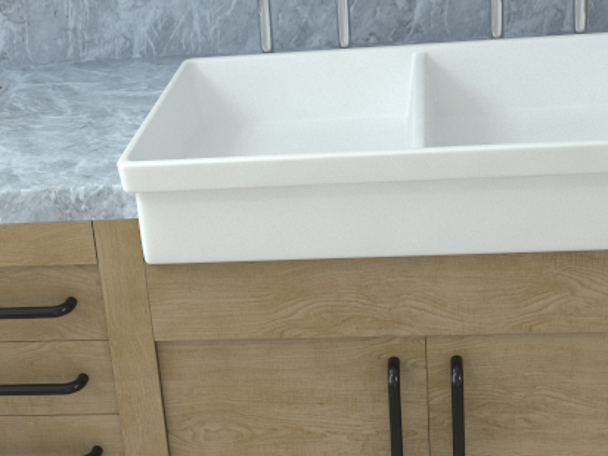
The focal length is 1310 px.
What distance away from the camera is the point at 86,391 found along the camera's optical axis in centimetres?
245

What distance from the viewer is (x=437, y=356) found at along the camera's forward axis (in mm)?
2360

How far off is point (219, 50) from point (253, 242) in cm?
98

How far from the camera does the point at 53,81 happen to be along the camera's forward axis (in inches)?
118

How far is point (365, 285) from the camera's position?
231 centimetres

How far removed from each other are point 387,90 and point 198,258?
0.73 meters

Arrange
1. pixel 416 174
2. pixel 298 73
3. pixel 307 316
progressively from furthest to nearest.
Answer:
1. pixel 298 73
2. pixel 307 316
3. pixel 416 174

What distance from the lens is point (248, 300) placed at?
7.67 ft

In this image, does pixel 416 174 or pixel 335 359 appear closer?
pixel 416 174

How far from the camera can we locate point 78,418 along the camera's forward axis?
8.11 ft

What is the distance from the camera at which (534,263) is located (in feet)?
7.44

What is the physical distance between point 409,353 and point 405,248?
0.22 metres

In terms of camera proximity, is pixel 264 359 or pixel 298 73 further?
pixel 298 73

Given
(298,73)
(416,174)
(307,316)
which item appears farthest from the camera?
(298,73)

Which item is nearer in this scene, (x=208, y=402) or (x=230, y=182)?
(x=230, y=182)

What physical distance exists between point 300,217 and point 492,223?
1.05ft

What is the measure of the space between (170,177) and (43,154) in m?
0.39

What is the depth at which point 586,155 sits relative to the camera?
7.02 ft

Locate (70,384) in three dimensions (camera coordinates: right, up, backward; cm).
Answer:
(-43, -29, -240)

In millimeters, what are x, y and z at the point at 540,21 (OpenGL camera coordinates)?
(532, 466, -3048)

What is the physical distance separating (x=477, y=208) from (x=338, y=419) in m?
0.49

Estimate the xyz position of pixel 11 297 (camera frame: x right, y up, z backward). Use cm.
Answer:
(-54, -13, -239)

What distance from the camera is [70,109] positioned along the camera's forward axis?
2.76m
